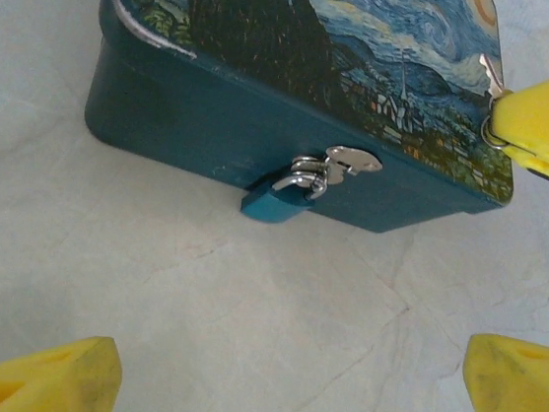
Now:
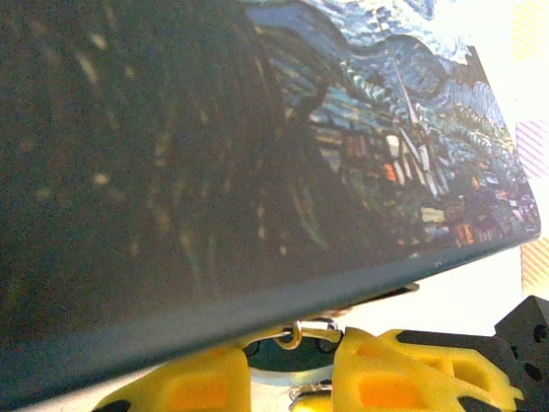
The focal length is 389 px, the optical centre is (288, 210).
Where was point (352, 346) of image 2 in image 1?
moved
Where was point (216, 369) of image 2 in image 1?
moved
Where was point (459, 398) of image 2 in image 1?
moved
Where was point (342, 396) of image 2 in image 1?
moved
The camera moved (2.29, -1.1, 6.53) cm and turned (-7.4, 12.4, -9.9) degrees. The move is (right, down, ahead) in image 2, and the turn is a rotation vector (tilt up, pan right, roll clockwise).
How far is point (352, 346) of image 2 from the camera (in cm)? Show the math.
Same point in image 1: it moved, so can't triangulate
Depth by eye ≈ 8.2 cm
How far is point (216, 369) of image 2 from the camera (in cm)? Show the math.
Same point in image 1: it moved, so can't triangulate
Depth by eye ≈ 7.3 cm
